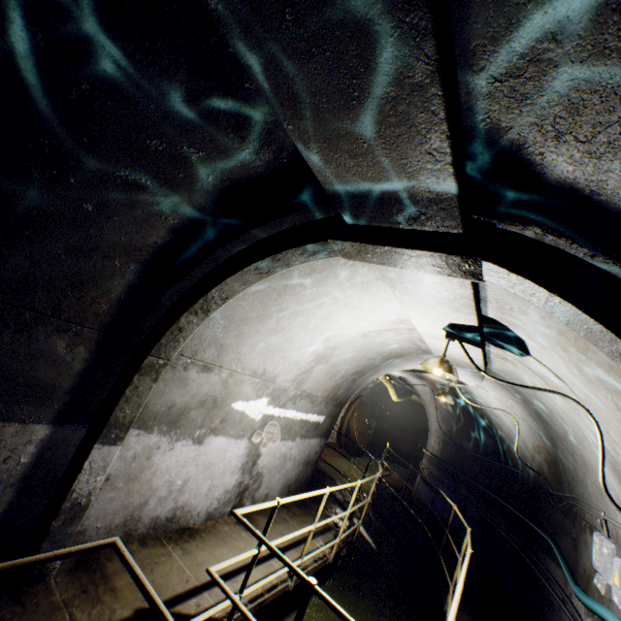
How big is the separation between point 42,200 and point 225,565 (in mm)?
3325

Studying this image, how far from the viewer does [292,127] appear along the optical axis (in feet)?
5.19

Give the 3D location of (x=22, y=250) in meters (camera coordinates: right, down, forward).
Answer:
(-1.97, -0.41, 2.13)

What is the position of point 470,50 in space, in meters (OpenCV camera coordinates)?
(0.54, -0.87, 1.04)

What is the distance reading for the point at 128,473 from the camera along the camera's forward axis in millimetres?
3439

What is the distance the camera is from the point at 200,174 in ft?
6.93

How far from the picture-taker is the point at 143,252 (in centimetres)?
255

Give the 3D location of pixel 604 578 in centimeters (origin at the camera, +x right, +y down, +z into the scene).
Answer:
(314, 287, 333)

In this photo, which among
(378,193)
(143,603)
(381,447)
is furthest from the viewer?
(381,447)

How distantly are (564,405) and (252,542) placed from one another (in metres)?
4.59

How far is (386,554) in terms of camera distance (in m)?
8.24

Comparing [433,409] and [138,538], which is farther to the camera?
[433,409]

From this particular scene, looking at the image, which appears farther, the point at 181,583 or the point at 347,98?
the point at 181,583

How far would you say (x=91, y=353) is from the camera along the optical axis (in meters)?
2.79

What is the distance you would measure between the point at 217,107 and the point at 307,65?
2.28 ft

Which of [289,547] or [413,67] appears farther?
[289,547]

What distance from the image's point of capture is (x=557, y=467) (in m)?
5.40

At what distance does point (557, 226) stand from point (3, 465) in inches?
164

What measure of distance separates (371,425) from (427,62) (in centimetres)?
2058

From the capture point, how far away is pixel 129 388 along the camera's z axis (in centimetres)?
294

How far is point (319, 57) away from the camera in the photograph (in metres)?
1.17

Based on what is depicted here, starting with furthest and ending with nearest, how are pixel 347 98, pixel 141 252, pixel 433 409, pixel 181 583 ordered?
pixel 433 409
pixel 181 583
pixel 141 252
pixel 347 98

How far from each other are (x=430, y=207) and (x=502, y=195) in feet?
1.12
